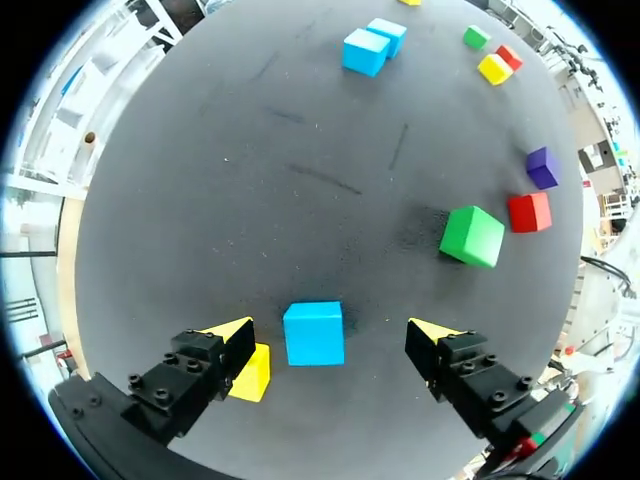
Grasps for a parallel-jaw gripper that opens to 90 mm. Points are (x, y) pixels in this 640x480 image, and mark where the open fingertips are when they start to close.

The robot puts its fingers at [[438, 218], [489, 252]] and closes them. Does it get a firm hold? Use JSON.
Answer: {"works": true}

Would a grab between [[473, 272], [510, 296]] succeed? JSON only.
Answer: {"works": false, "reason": "finger_hits_object"}

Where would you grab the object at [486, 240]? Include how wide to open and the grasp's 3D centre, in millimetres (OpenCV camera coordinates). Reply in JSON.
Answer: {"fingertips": [[420, 269], [492, 203]], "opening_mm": 83, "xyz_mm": [90, -8, 122]}

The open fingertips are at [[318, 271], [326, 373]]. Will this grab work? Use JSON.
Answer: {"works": true}

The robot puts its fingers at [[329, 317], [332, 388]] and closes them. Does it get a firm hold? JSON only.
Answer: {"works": false, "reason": "finger_hits_object"}

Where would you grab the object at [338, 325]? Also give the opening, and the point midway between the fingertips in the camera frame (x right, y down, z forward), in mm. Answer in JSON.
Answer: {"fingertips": [[273, 328], [359, 326]], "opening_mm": 53, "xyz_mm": [-8, 51, 121]}

